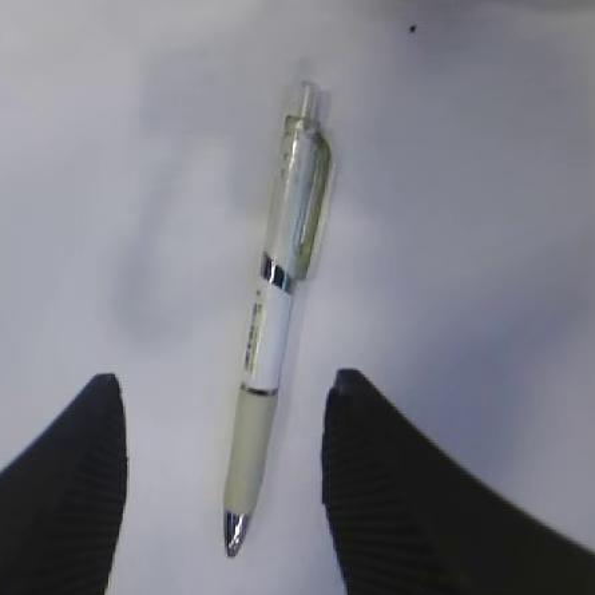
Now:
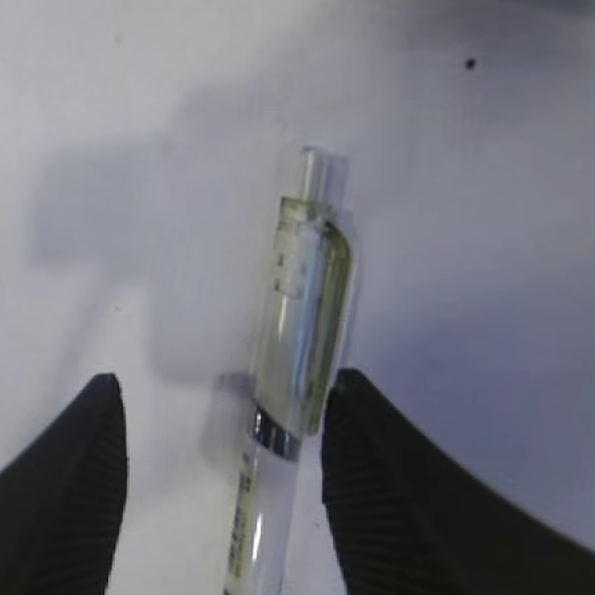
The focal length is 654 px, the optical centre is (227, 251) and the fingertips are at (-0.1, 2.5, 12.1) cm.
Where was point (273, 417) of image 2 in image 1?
[277, 263]
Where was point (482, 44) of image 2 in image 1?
[420, 16]
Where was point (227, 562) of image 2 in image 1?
[244, 363]
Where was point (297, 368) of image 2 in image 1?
[294, 229]
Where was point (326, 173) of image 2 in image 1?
[317, 101]
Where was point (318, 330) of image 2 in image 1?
[309, 207]
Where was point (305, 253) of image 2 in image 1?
[301, 151]
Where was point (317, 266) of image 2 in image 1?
[309, 162]
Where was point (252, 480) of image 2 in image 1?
[262, 305]
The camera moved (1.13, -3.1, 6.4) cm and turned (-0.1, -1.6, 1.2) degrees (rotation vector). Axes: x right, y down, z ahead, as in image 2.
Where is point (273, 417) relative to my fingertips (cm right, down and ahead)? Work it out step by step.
In image 1: (277, 263)
Lens distortion: small
Corrected for the turn = (277, 263) rotated by (0.1, 1.6, -1.2) degrees = (296, 261)
Shift in y = 261 − 417 = -156 px
Pixels from centre = 261 − 251 = 10 px
Depth = (focal length × move down − pixels from centre × move ahead) / shift = (654 × (-3.1) − 10 × 6.4) / (-156) = (-2027.4 − 64) / (-156) = -2091.4 / (-156) = 13.4 cm
Right of the camera = (x − centre x) × depth / focal length = (273 − 227) × 13.4 / 654 = 0.9 cm
Down from the camera = (y − centre y) × depth / focal length = (417 − 251) × 13.4 / 654 = 3.4 cm
From the fingertips = (right, down, depth) − fingertips = (0.9, 3.4, 13.4) − (-0.1, 2.5, 12.1) = (1.0, 0.9, 1.3) cm
Between the fingers? maybe
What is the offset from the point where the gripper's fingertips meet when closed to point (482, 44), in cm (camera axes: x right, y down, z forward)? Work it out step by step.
In image 1: (420, 16)
Lens distortion: small
Corrected for the turn = (420, 16) rotated by (0.1, 1.6, -1.2) degrees = (435, 8)
Shift in x = 435 − 482 = -47 px
Pixels from centre = 435 − 227 = 208 px
Depth = (focal length × move right − pixels from centre × move ahead) / shift = (654 × 1.13 − 208 × 6.4) / (-47) = (739.02 − 1331.2) / (-47) = -592.18 / (-47) = 12.6 cm
Right of the camera = (x − centre x) × depth / focal length = (482 − 227) × 12.6 / 654 = 4.9 cm
Down from the camera = (y − centre y) × depth / focal length = (44 − 251) × 12.6 / 654 = -4.0 cm
From the fingertips = (right, down, depth) − fingertips = (4.9, -4.0, 12.6) − (-0.1, 2.5, 12.1) = (5.0, -6.5, 0.5) cm
Between the fingers? no
